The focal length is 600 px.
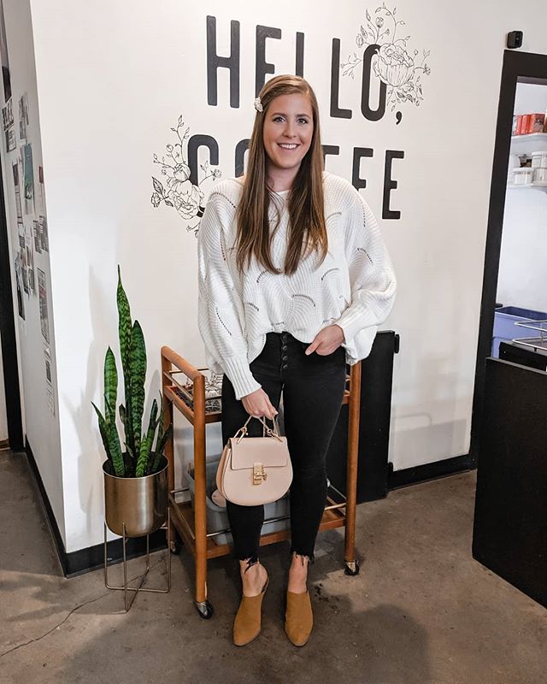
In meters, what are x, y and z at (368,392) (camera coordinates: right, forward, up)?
(0.40, 2.48, -0.21)

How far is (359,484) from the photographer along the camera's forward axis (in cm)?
258

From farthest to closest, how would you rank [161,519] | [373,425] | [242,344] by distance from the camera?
[373,425], [161,519], [242,344]

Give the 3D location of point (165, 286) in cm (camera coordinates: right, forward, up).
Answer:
(-38, 208, 19)

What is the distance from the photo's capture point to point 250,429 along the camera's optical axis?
1.71m

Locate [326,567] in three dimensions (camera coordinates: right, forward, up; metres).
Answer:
(0.19, 2.13, -0.80)

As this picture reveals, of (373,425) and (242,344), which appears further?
(373,425)

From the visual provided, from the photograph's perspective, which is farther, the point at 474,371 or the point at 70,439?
the point at 474,371

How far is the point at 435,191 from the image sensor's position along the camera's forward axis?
2.54 m

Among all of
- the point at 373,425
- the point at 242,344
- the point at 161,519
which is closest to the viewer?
the point at 242,344

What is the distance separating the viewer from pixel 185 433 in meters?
2.25

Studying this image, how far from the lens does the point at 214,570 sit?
2102 mm

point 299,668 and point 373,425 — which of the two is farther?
point 373,425

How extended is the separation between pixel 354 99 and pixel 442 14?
0.54 meters

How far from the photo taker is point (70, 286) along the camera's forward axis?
191 centimetres

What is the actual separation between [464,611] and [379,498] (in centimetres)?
76

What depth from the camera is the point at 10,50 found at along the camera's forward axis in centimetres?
210

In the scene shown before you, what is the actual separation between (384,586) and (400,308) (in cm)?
112

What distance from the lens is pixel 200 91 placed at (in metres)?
1.98

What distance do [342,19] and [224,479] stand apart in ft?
5.55

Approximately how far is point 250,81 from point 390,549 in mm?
1772

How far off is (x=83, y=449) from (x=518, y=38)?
2.40 metres

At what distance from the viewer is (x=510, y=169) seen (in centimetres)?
387
